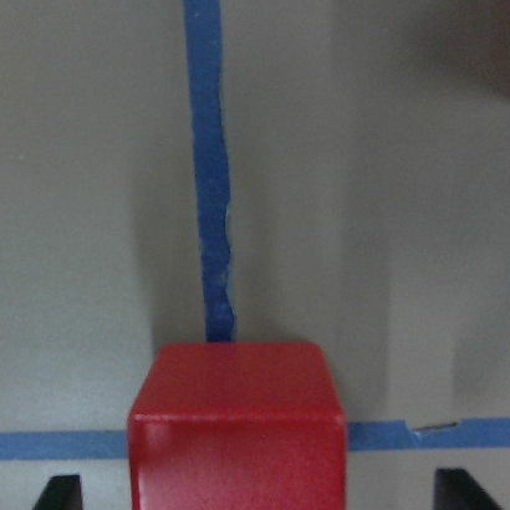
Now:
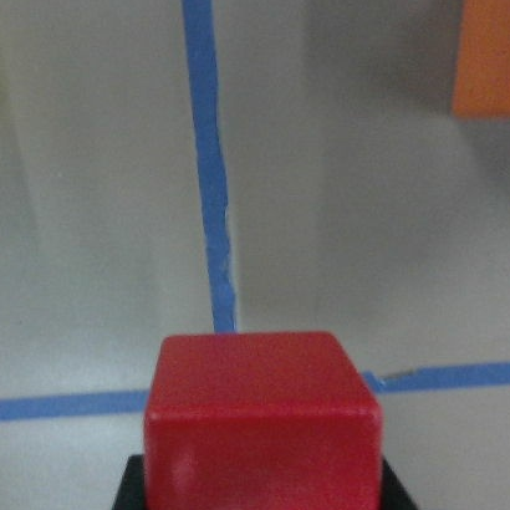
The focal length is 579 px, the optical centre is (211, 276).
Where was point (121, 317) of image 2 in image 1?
[92, 339]
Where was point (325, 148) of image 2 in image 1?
[355, 135]
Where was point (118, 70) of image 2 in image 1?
[99, 28]
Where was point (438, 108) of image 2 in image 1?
[501, 89]
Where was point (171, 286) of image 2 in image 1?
[155, 302]
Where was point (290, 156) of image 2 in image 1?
[310, 143]
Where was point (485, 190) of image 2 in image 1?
out of view
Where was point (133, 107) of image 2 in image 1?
[116, 75]
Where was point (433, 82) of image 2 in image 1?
[496, 55]
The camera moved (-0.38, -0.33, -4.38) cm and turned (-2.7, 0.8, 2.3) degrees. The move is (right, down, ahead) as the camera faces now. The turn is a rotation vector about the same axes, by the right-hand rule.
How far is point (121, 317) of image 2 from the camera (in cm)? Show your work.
In image 1: (92, 339)
Lens distortion: small
Corrected for the turn = (92, 339) rotated by (2.7, -0.8, -2.3) degrees = (86, 317)
Parallax in x = 86 − 121 = -35 px
Pixels from centre = 86 − 211 = -125 px
Depth = (focal length × move right − pixels from centre × move ahead) / parallax = (579 × (-0.38) − (-125) × (-4.38)) / (-35) = (-220.02 − 547.5) / (-35) = -767.52 / (-35) = 21.9 cm
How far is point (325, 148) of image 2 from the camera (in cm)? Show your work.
In image 1: (355, 135)
Lens distortion: small
Corrected for the turn = (355, 135) rotated by (2.7, -0.8, -2.3) degrees = (342, 101)
Parallax in y = 101 − 148 = -47 px
Pixels from centre = 101 − 276 = -175 px
Depth = (focal length × move down − pixels from centre × move ahead) / parallax = (579 × (-0.33) − (-175) × (-4.38)) / (-47) = (-191.07 − 766.5) / (-47) = -957.57 / (-47) = 20.4 cm
